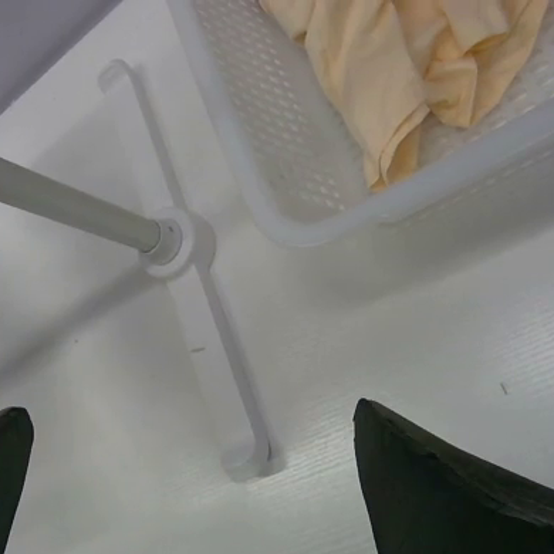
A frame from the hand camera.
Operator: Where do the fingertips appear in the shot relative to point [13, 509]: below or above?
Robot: above
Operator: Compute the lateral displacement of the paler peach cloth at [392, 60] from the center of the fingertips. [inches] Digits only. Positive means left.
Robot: -4.4
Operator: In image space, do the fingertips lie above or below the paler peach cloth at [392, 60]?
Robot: below
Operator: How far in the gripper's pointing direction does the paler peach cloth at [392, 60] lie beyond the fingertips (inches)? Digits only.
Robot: 10.0
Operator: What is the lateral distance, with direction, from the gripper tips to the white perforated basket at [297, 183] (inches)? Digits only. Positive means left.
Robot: -2.3
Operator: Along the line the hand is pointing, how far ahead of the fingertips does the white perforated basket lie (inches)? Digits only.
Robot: 7.9
